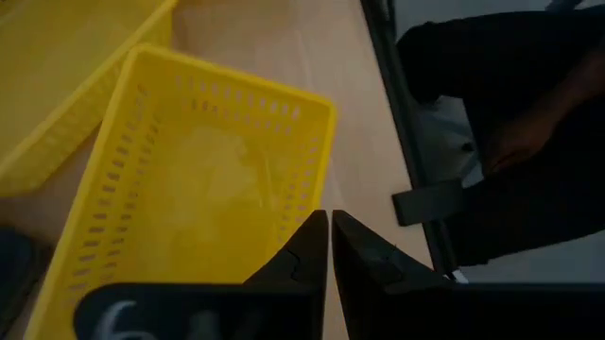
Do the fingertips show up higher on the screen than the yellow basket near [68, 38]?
nope
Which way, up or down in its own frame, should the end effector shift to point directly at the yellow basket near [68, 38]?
up
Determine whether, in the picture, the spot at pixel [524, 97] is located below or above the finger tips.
above
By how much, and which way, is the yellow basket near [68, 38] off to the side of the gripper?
left 17.0cm
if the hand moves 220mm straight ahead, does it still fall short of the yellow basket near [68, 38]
nope
